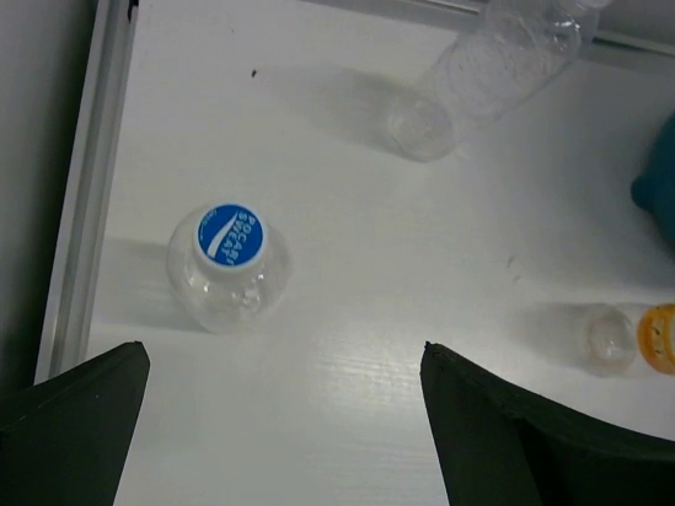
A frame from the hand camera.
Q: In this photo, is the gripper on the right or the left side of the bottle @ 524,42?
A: left
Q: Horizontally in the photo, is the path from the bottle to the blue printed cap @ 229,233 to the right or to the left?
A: left
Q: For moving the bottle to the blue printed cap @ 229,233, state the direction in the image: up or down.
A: down
